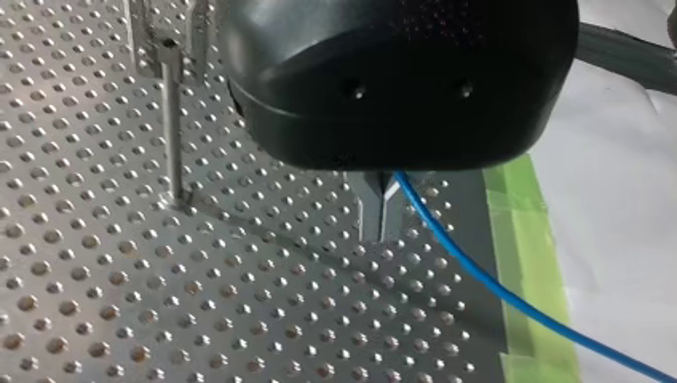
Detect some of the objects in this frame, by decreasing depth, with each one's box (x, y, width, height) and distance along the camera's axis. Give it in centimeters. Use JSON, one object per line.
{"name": "white sheet", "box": [532, 62, 145, 321], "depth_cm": 44.1}
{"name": "green tape", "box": [484, 156, 96, 227], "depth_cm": 36.5}

